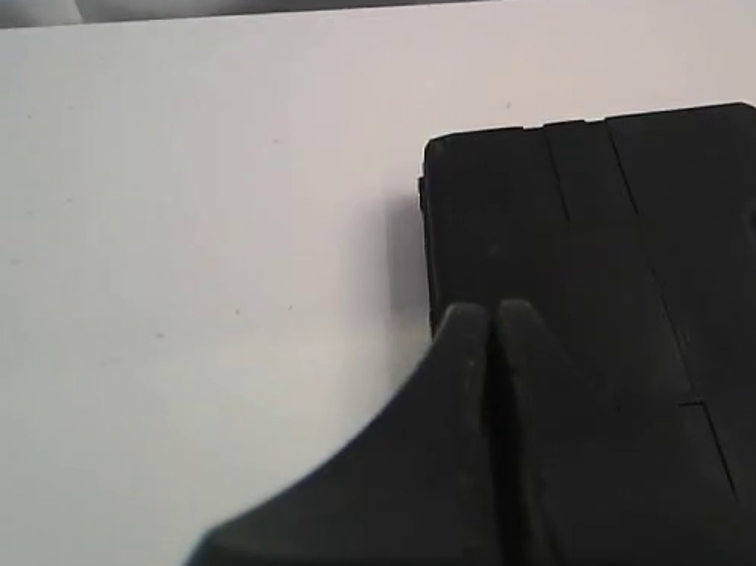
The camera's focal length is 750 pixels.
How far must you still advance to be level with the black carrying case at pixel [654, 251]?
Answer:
253 mm.
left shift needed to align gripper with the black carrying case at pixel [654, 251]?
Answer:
No
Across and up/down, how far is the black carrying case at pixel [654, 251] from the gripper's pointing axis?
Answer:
Right 87 mm, down 97 mm.
